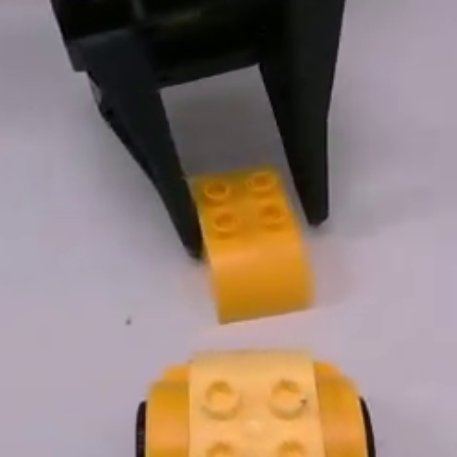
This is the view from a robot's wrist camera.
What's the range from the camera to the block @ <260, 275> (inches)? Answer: 9.2 in.
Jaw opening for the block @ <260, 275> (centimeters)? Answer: 3.2 cm.
